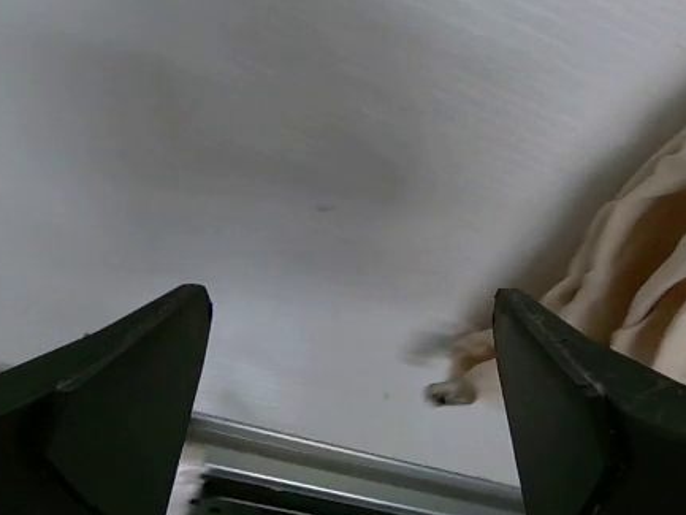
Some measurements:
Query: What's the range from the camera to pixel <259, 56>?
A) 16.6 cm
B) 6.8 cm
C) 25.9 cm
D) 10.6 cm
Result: A
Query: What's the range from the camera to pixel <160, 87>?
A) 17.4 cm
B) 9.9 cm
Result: A
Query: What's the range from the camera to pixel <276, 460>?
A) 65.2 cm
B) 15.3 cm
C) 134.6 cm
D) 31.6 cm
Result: D
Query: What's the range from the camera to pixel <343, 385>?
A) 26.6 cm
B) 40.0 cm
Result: A
